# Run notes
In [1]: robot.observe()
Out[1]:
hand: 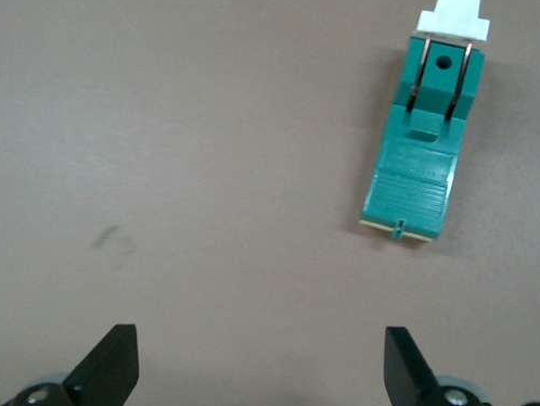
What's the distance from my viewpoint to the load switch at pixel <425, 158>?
I'd say 230 mm.

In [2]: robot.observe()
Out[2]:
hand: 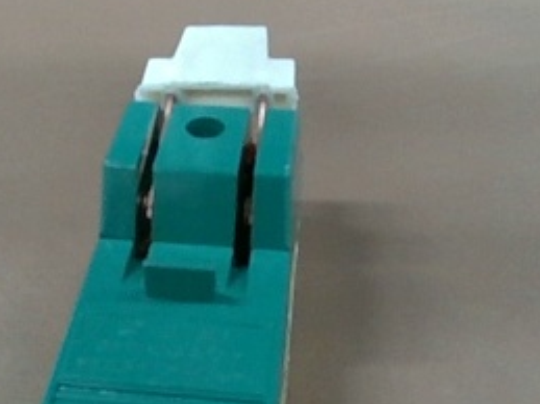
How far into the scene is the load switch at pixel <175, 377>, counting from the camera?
The camera is 148 mm from the load switch at pixel <175, 377>.

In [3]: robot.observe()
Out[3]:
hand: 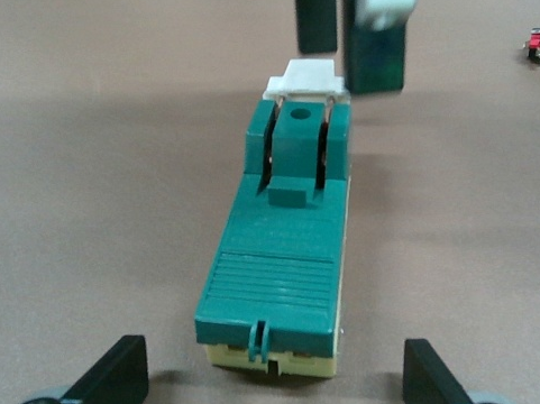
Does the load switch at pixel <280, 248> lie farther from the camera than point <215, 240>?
no

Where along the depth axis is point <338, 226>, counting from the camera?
Around 157 mm.

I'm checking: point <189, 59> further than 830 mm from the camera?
no

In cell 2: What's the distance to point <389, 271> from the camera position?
I'd say 219 mm.

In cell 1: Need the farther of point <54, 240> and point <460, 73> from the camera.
Point <54, 240> is more distant.

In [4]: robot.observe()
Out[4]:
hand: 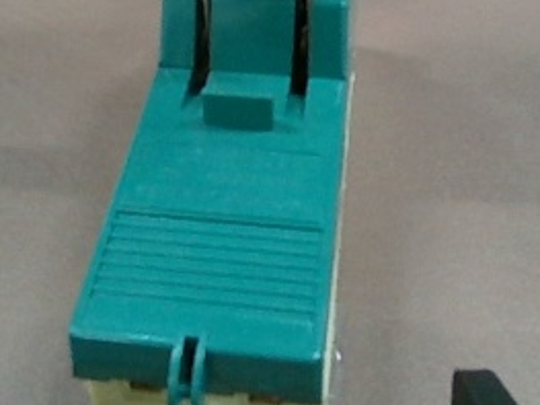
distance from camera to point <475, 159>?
The camera is 200 mm from point <475, 159>.

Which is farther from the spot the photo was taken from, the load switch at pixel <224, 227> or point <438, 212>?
Farther: point <438, 212>

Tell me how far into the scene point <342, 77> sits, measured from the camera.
It's about 173 mm away.

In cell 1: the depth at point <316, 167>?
270 mm from the camera.

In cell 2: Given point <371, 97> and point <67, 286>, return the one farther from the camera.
Point <371, 97>.

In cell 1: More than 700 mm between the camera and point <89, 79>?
no

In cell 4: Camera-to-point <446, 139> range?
Point <446, 139> sits about 204 mm away.

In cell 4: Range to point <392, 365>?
It's about 162 mm away.

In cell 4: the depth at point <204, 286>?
Point <204, 286> sits about 141 mm away.

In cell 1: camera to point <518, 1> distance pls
Point <518, 1> sits about 275 mm away.

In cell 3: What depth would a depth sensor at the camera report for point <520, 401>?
It's roughly 134 mm from the lens.

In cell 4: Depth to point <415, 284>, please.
It's 175 mm away.

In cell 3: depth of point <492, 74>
About 295 mm from the camera.

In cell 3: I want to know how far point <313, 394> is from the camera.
Around 142 mm.

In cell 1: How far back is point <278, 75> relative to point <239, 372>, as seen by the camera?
Around 40 mm, I think.

